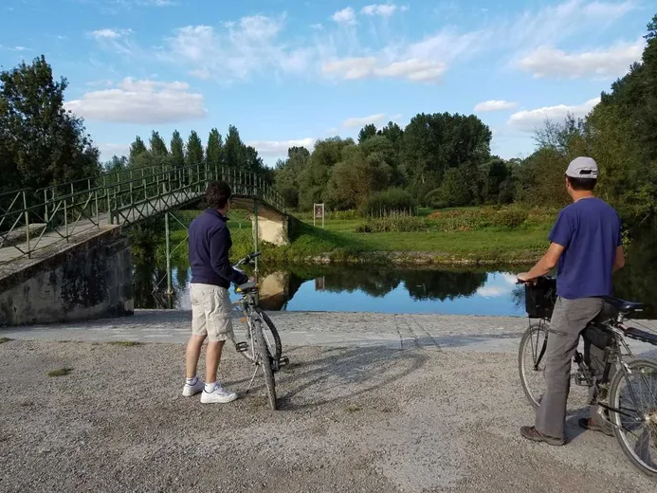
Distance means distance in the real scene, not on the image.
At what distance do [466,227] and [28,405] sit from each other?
40.9 meters

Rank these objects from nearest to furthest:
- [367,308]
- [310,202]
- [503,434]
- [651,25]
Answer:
[503,434], [367,308], [651,25], [310,202]

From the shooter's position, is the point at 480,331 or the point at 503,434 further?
the point at 480,331

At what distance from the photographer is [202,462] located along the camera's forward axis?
3.51 meters

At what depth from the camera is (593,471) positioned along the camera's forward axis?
3.35 m

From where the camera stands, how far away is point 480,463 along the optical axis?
3.48 meters

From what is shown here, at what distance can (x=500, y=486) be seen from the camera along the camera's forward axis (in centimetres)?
319

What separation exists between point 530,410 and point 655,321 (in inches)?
271

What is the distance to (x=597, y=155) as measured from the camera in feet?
111

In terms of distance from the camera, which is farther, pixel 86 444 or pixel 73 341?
pixel 73 341

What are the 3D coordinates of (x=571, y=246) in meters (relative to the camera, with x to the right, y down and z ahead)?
(1.61, 0.00, 3.59)

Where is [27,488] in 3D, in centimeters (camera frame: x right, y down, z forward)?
(-183, 147, 319)

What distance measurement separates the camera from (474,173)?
7313 centimetres

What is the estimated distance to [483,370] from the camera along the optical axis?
5509 millimetres

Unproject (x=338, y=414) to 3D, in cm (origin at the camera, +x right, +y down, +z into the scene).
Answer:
(8, 136, 431)

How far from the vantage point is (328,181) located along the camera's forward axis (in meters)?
61.4

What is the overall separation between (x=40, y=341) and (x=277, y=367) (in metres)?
3.93

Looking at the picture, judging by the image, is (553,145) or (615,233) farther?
(553,145)

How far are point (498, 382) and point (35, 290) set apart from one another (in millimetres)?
7634

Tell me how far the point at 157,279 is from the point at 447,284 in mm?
14620

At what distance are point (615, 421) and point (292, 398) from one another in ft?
8.21

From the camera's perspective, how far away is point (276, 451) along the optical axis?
366cm

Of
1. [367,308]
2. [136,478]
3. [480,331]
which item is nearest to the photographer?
[136,478]
